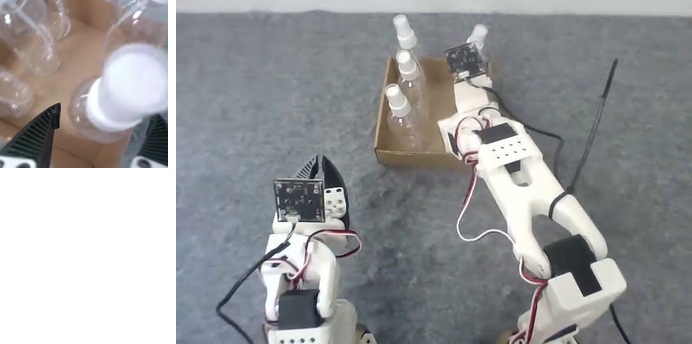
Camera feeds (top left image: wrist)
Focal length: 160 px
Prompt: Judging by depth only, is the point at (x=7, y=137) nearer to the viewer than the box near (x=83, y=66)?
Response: yes

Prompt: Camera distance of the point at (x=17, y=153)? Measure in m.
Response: 0.079 metres

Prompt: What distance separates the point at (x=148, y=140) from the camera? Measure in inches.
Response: 3.6 inches

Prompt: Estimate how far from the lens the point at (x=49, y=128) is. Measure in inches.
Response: 4.0 inches

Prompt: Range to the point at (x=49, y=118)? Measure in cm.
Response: 11.0 centimetres

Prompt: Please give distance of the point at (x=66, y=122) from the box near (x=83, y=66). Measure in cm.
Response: 7.0 centimetres

